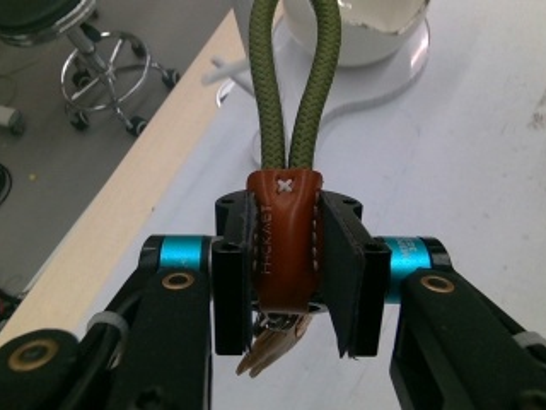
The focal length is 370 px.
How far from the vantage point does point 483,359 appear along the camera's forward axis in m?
0.055

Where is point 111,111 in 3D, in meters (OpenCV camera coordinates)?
(-0.567, -0.327, 1.258)

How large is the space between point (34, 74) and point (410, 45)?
5.011 ft

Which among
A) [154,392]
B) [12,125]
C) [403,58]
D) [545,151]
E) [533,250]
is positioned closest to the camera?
[154,392]

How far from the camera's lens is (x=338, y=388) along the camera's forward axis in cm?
28.7

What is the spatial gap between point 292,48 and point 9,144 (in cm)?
131.4

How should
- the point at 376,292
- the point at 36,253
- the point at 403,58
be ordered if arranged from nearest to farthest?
the point at 376,292, the point at 403,58, the point at 36,253

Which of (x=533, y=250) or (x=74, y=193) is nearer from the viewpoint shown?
(x=533, y=250)

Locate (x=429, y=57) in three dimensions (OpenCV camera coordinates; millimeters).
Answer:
(163, -155, 396)

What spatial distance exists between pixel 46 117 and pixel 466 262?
144.6cm

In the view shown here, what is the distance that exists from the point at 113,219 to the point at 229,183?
5.38 inches

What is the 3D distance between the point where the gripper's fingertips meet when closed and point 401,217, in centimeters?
24.6

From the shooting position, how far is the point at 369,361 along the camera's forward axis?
29.2 cm

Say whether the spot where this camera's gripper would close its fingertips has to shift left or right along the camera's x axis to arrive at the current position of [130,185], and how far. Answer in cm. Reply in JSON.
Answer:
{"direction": "left", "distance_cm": 16.3}

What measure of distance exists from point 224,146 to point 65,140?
1.105 m

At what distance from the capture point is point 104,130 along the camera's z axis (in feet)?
4.049

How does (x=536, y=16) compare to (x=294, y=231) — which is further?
(x=536, y=16)

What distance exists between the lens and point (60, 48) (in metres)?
1.430

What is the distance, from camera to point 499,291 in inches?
11.82

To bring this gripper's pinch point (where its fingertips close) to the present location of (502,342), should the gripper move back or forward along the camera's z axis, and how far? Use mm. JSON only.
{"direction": "back", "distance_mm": 55}

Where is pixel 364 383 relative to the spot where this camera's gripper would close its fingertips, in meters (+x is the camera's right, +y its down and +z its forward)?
(0.066, 0.130, 0.174)

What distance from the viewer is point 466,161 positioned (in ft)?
1.134

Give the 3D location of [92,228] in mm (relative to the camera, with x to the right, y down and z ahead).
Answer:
(-197, 25, 390)

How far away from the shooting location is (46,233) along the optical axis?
1116 millimetres

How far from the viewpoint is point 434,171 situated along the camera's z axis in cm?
34.6

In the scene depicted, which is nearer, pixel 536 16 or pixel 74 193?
pixel 536 16

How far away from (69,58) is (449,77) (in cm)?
127.7
